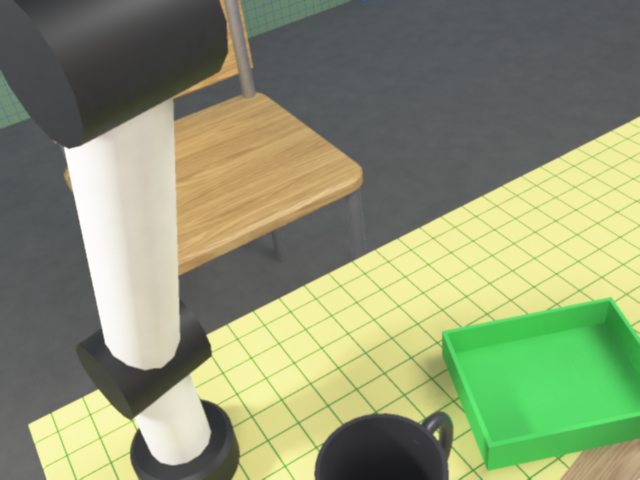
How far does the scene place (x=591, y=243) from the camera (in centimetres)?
68.7

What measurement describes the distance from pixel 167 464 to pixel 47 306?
1.36m

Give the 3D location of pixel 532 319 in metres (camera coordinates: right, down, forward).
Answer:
(0.176, 0.066, 0.588)

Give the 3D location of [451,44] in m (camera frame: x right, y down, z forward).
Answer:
(0.479, -0.712, 2.586)

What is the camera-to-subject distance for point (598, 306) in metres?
0.59

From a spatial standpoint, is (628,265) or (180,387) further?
(628,265)

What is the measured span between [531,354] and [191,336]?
0.29m

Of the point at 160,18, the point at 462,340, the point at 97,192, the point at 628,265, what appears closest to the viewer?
the point at 160,18

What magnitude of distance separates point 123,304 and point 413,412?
0.916 feet

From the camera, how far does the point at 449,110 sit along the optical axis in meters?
2.23

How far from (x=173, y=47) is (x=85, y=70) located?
0.03 m

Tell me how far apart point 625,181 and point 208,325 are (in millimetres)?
1086

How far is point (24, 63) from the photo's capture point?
243 mm

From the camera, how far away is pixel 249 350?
2.076 ft

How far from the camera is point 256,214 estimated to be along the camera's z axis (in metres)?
1.17

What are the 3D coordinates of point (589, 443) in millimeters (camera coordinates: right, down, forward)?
(195, 147, 514)

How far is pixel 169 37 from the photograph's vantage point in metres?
0.24

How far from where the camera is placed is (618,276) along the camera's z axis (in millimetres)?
649

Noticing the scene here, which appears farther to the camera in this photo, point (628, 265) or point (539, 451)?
point (628, 265)

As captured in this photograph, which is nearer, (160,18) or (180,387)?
(160,18)

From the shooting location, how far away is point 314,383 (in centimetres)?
59.6

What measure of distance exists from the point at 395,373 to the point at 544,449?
13.5 centimetres

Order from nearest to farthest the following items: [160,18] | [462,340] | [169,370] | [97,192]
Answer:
[160,18] < [97,192] < [169,370] < [462,340]
